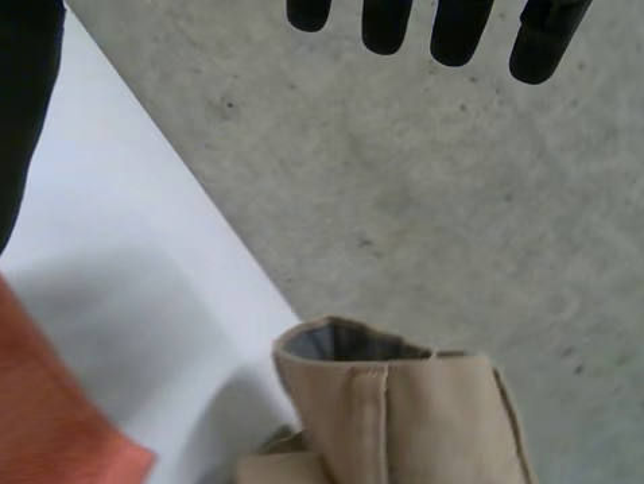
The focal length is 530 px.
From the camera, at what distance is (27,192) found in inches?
11.52

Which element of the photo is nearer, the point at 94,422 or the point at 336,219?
the point at 94,422

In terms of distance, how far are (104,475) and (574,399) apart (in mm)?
495

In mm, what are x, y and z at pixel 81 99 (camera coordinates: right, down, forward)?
(-203, -121, 435)

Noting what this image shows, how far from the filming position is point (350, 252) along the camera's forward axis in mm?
564

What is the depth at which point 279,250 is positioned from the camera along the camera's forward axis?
0.573 meters

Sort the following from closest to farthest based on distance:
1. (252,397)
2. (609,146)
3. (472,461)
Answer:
(472,461)
(252,397)
(609,146)

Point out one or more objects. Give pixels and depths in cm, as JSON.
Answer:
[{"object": "beige garment", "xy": [427, 463], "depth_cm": 16.9}]

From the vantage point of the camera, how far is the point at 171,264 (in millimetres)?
395

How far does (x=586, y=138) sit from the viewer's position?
51.7 centimetres

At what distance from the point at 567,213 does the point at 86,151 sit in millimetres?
440

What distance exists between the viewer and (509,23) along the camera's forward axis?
507mm

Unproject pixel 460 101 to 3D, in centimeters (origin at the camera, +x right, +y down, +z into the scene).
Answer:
(13.3, -13.6, 52.5)

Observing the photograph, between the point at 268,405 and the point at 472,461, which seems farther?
the point at 268,405

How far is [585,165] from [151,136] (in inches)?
16.75

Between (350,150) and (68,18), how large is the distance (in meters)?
0.322

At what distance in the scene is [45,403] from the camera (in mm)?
216

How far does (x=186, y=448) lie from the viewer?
0.279m
